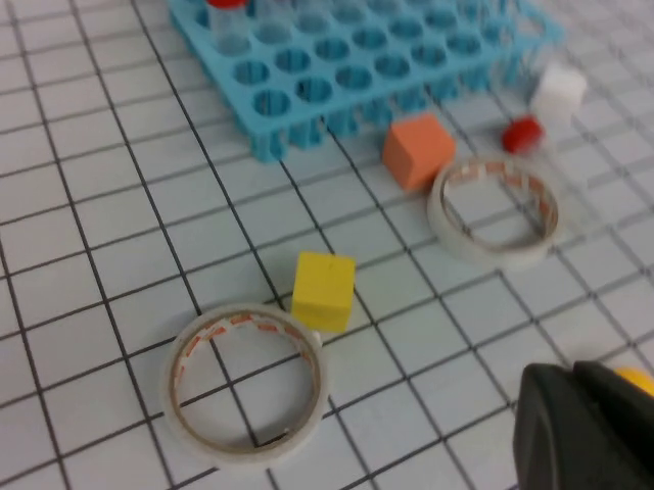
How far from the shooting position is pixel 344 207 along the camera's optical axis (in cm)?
43.3

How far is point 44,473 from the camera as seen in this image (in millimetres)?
318

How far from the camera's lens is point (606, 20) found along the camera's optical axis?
607 mm

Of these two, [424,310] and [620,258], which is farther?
[620,258]

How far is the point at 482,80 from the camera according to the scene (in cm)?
51.3

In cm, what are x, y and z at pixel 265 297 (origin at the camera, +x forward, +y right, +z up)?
(38.6, -4.0, -2.9)

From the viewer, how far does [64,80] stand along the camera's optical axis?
0.47 m

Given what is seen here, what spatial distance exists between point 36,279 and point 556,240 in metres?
0.34

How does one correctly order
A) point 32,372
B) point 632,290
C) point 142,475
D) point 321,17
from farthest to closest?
point 321,17 → point 632,290 → point 32,372 → point 142,475

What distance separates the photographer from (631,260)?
43.2cm

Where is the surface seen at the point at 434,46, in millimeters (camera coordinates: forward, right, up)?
(473, 80, 155)

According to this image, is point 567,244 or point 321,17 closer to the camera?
point 567,244

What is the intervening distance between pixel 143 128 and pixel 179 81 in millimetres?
58

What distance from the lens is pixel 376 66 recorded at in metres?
0.46

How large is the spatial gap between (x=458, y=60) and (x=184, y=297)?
0.866 ft

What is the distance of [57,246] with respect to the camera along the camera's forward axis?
0.39m

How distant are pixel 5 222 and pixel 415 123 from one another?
27.8 centimetres

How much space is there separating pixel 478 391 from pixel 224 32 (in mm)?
289

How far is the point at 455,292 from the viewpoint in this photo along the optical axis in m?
0.40

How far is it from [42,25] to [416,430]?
1.409 ft

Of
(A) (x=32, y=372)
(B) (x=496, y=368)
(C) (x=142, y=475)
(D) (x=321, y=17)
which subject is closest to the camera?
(C) (x=142, y=475)

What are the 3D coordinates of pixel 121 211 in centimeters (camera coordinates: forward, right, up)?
(41.1, -13.7, 2.5)

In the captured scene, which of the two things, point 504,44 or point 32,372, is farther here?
point 504,44
